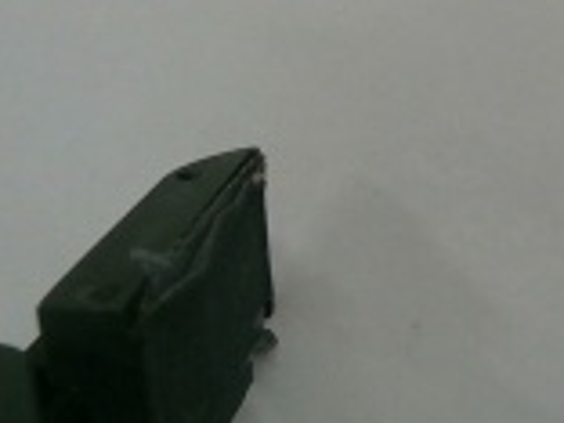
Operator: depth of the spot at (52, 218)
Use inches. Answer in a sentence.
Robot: From where the picture was taken, the spot at (52, 218) is about 4.8 in away.
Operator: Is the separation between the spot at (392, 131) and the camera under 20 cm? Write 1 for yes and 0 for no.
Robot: 1
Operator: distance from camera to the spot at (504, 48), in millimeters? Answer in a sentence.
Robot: From the lens, the spot at (504, 48) is about 119 mm away.
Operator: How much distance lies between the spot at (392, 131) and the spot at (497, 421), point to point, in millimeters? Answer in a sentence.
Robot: The straight-line distance between the spot at (392, 131) and the spot at (497, 421) is 44 mm.
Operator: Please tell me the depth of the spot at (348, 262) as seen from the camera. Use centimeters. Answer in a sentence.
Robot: Along the camera's viewing axis, the spot at (348, 262) is 10.9 cm out.
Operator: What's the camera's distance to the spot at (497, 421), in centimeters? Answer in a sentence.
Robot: The z-distance from the camera to the spot at (497, 421) is 9.6 cm.
